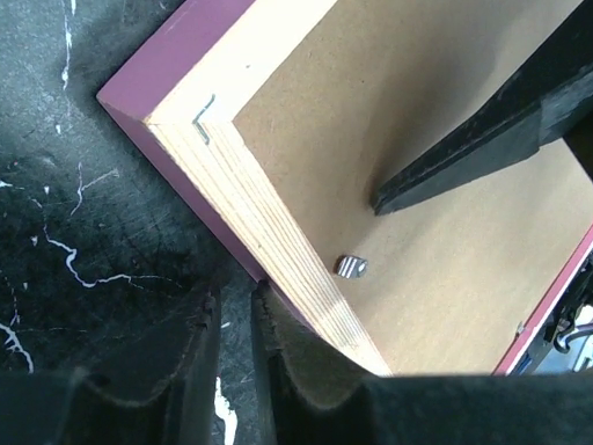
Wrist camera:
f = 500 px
**Estimate depth: the surface at 263,347. Roughly is fine. Reply in plain English.**
Around 10cm.

**please estimate depth for the surface at 180,343
Roughly is fine. Reply in plain English.**
9cm, roughly.

**From where the camera sits, does the surface at 503,274 lie nearer than the surface at 225,415? (Y/N)**
N

**closest to cam between the surface at 288,1 and the surface at 145,246? Reply in plain English.**
Looks like the surface at 288,1.

**What's the camera's distance to the surface at 191,313? Roughly is fine. Reply in plain English.**
I'd say 11cm.

